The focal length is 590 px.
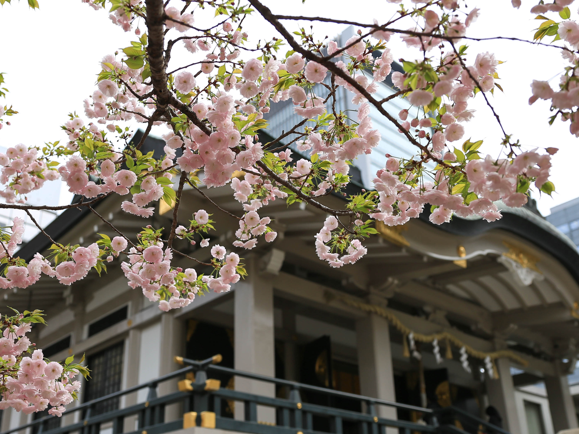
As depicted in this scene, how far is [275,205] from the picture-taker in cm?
818

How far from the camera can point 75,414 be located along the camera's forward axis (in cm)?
1117

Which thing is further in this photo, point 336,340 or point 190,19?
point 336,340

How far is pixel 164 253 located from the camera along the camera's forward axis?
167 inches

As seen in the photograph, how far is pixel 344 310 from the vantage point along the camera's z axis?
10258mm

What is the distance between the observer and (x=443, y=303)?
478 inches

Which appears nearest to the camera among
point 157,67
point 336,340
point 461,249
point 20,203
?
point 157,67

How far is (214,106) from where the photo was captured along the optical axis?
347 centimetres

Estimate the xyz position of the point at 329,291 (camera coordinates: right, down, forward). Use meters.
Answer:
(0.67, 1.24, 9.91)

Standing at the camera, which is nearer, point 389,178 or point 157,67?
point 157,67

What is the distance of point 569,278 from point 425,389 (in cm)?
375

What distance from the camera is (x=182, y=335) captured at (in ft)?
31.7

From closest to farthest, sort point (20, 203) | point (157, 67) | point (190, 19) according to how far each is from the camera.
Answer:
point (157, 67)
point (190, 19)
point (20, 203)

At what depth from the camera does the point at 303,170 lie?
408cm

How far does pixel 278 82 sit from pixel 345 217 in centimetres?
433

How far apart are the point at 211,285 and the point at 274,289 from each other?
4477 millimetres

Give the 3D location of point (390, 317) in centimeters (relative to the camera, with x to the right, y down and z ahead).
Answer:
(176, 176, 1046)

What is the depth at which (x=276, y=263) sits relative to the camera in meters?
8.75

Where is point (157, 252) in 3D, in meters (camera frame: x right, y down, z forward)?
(-0.94, 0.26, 4.16)

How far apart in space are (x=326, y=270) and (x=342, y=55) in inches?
262

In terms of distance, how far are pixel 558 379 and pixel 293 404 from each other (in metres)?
9.89

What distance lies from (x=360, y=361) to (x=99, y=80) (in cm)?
797
